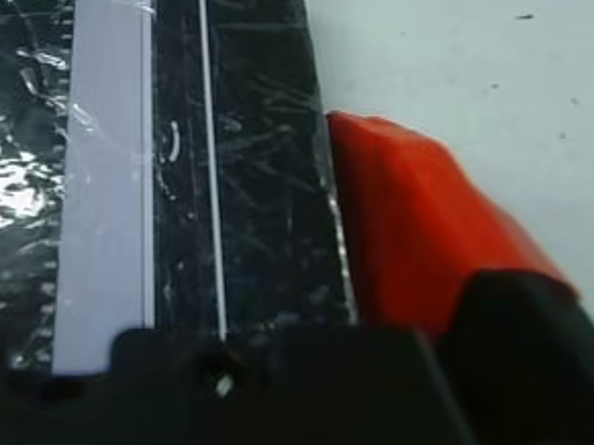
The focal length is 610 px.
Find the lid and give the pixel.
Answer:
[135, 90]

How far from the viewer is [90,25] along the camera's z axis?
0.329 feet

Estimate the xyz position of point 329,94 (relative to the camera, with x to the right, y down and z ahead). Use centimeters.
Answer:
(0.7, -2.7, 13.5)

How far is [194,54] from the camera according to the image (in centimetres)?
10.2

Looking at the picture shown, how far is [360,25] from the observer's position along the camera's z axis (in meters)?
0.14

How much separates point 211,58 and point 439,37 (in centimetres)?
6.6

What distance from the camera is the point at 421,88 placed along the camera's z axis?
5.54 inches

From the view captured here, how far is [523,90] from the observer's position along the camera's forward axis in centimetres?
14.7

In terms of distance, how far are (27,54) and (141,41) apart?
0.064ft

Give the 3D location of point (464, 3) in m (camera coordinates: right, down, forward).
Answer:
(0.038, -0.051, 0.155)

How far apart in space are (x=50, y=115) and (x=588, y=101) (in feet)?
0.38

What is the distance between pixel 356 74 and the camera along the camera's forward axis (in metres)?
0.14

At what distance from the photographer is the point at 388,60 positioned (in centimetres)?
14.2

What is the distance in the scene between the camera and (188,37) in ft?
0.34

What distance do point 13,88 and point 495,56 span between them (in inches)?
4.19
